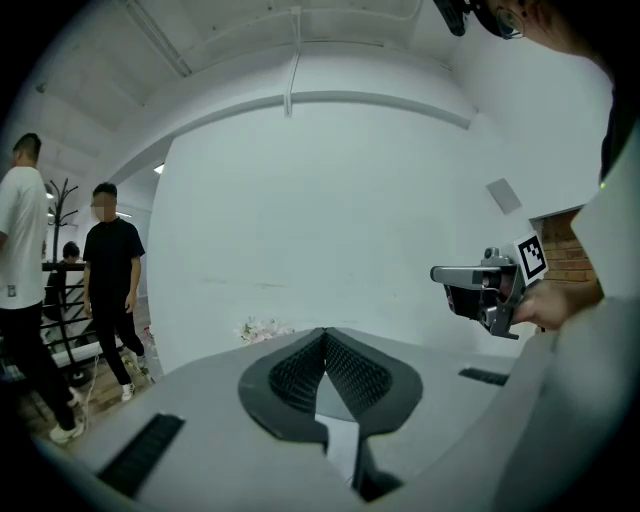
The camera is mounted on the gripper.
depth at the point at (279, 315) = 26 inches.
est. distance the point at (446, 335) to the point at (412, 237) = 22 inches.
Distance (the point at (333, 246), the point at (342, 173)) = 14 inches.
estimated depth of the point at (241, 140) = 28 inches.
